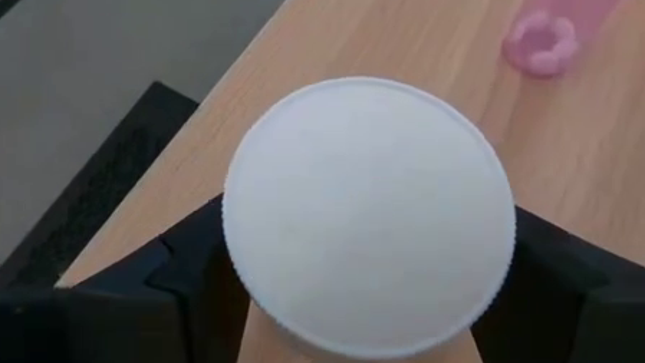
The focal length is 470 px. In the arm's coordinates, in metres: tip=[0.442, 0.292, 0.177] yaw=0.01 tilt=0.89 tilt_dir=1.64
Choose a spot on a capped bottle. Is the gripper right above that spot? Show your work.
Capped bottle: pixel (368, 215)
Spot straight below the gripper: (347, 198)
Offset right in the image: about 0.002 m
Offset up in the image: about -0.017 m
Image right, in the arm's axes = (cos(yaw), sin(yaw)) = (cos(0.01), sin(0.01)) = (1.000, 0.010)
Image up, in the arm's axes = (-sin(yaw), cos(yaw)) = (-0.010, 1.000)
Move = offset right * image right + offset up * image up = 0.002 * (1.000, 0.010) + (-0.017) * (-0.010, 1.000) = (0.002, -0.017) m
New position = tip + move = (0.442, 0.292) + (0.002, -0.017) = (0.444, 0.275) m
Distance to move = sqrt(0.002^2 + (-0.017)^2) = 0.017 m
Lined up (within 0.02 m)? 0.017 < 0.02, so yes
